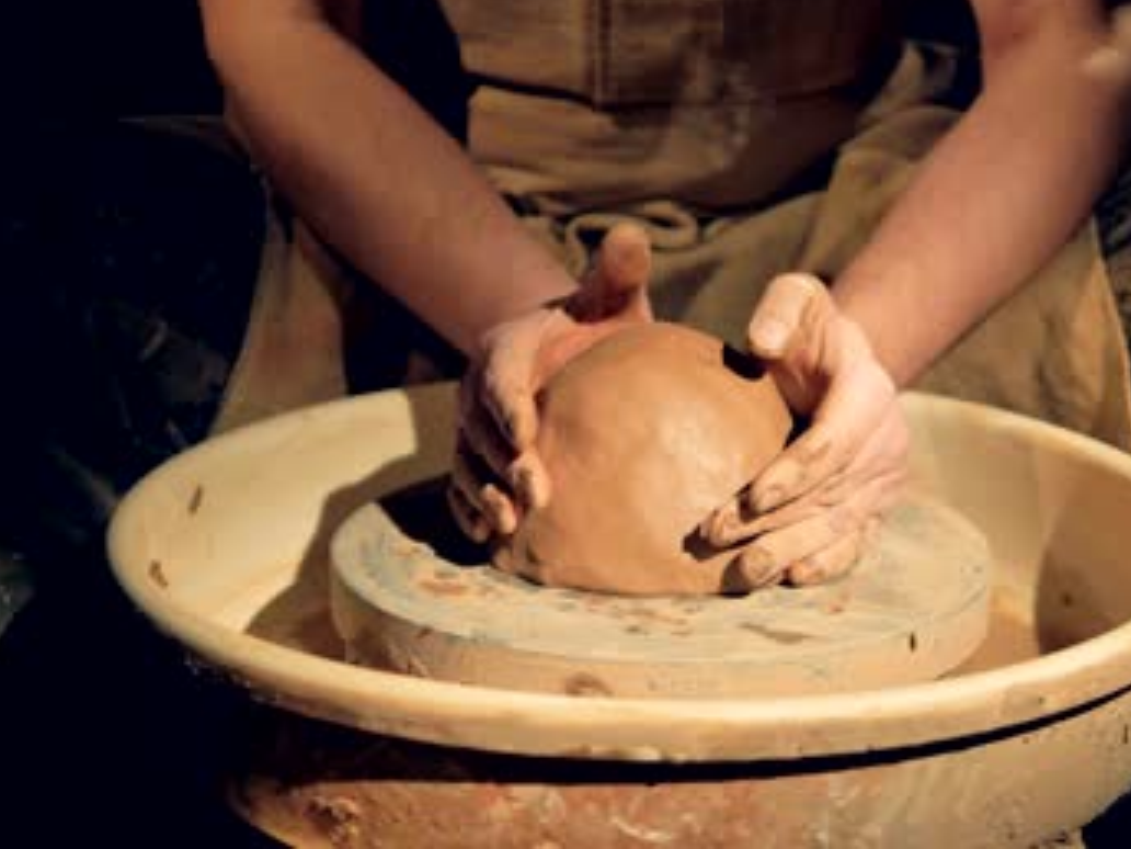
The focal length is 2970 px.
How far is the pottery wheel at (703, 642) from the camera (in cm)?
136.7
